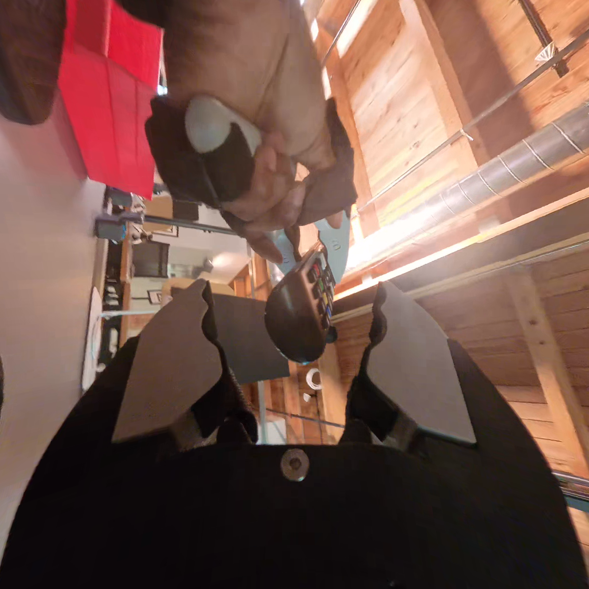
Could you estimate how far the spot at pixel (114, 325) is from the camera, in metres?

approx. 1.708 metres

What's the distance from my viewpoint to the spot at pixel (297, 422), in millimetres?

approx. 4578 millimetres

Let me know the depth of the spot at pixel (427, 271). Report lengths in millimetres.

approx. 1754 millimetres

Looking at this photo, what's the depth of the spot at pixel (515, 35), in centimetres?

approx. 210.4 centimetres

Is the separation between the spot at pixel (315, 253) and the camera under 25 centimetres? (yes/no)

yes

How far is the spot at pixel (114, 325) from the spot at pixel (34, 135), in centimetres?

approx. 181.2 centimetres

